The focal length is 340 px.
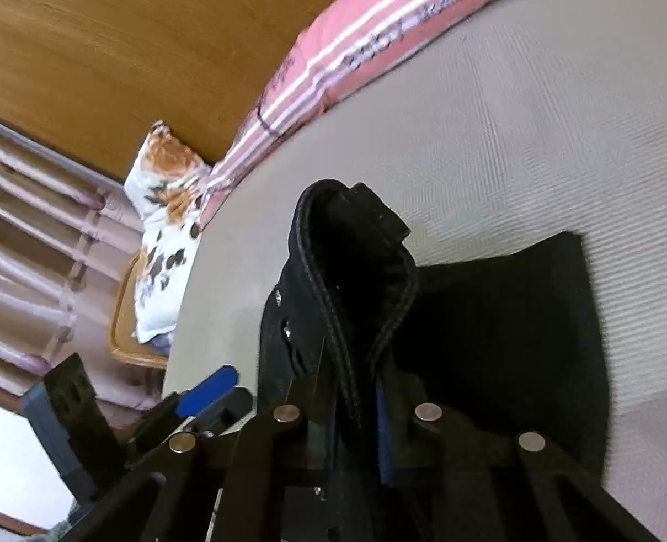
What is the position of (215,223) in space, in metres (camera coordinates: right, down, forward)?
(-0.270, -0.107, 0.745)

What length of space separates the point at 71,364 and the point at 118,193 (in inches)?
45.23

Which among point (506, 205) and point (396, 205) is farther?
point (396, 205)

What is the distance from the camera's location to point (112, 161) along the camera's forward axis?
0.977 metres

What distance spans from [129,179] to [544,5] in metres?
1.188

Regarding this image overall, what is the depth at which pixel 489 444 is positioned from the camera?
0.222 feet

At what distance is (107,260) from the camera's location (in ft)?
3.512

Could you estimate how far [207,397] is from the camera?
0.796 ft

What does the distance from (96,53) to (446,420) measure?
3.161 ft

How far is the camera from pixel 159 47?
1.829 feet

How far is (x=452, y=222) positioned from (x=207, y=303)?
19.63 inches

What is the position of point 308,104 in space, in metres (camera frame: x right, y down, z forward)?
(-0.041, -0.246, 0.462)

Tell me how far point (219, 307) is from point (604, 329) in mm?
520

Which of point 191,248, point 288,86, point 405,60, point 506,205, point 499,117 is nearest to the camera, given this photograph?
point 506,205

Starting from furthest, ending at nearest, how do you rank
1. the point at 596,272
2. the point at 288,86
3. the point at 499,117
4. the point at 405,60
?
1. the point at 288,86
2. the point at 405,60
3. the point at 499,117
4. the point at 596,272

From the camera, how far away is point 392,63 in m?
0.367

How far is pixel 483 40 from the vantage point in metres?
0.264

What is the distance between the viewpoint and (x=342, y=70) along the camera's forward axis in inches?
15.39

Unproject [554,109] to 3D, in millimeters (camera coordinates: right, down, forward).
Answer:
(156, -115, 186)

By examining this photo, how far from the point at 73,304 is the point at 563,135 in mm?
1363

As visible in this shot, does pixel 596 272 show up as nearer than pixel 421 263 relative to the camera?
Yes

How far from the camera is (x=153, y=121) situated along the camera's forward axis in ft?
2.570

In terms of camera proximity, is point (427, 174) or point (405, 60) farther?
point (405, 60)
